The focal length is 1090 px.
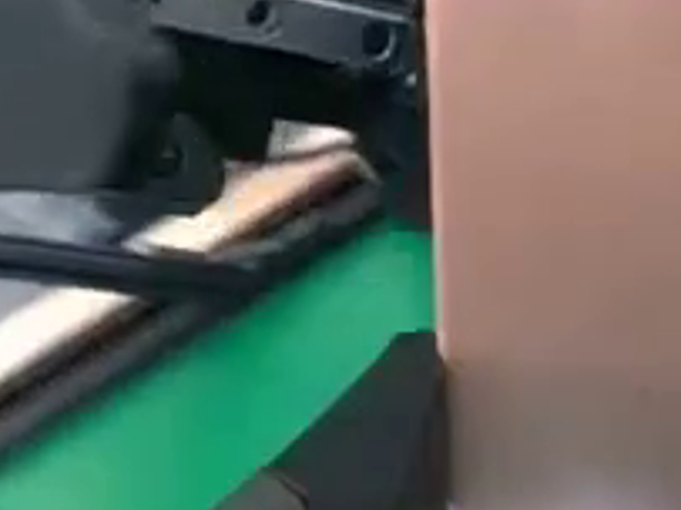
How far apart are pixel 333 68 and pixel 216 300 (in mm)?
469

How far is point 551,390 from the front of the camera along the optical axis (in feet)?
0.305

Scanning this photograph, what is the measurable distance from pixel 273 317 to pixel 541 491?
1.741 ft

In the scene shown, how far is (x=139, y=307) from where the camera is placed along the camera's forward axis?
680 millimetres

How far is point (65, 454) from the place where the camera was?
2.070ft

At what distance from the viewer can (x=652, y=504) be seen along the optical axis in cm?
9.6

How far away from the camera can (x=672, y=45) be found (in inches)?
3.17

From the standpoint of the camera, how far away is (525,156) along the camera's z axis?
0.282 ft

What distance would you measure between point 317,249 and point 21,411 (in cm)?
19.7

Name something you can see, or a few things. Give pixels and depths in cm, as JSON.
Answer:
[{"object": "bar", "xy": [612, 186], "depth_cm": 8.5}]

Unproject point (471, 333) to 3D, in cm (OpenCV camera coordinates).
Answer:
(1.1, 0.7, 9.3)

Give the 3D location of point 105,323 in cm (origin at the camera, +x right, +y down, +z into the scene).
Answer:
(-14.1, 4.1, 68.9)

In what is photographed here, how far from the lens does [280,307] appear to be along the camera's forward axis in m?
0.627

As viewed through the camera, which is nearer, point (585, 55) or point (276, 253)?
point (585, 55)

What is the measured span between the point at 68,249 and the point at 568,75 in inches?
22.13

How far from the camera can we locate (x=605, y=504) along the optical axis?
9.7cm
